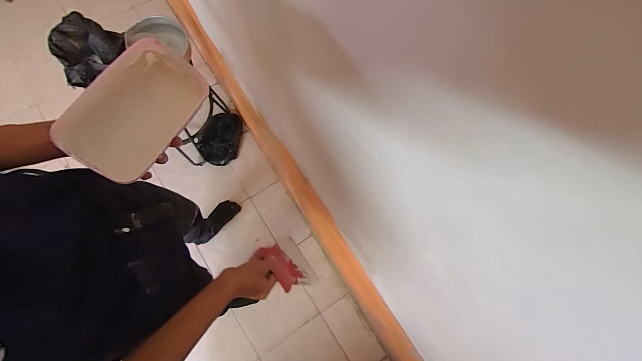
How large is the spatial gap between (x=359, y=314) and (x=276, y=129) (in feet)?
3.069

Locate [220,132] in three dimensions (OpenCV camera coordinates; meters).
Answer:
(-0.488, -0.233, 1.392)

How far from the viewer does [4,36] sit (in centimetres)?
150.4

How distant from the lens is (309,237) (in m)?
1.319

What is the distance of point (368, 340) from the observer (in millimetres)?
1237

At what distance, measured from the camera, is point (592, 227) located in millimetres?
1010

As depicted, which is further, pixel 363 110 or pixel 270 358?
pixel 270 358

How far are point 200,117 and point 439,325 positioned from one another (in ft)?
4.757

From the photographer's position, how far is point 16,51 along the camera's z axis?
1520 millimetres

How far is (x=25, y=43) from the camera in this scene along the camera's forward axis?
1525mm

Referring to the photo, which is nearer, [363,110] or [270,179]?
[363,110]

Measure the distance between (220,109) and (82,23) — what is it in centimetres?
60.4

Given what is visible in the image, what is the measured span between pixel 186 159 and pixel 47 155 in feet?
3.253

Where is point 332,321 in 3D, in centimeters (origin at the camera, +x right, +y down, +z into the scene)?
(5.3, 62.0, 125.6)

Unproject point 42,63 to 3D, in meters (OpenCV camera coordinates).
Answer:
(-1.511, -0.634, 1.551)

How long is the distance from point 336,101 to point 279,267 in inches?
15.21

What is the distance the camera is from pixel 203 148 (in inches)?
53.48

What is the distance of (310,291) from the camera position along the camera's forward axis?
4.235ft

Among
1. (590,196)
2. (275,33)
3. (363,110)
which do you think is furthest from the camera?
(590,196)

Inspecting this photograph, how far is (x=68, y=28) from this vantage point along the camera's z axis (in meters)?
0.822

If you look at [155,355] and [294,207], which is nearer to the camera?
[155,355]

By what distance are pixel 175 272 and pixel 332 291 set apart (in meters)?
0.966

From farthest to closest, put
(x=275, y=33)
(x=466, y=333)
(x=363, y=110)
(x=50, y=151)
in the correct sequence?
(x=466, y=333), (x=50, y=151), (x=275, y=33), (x=363, y=110)
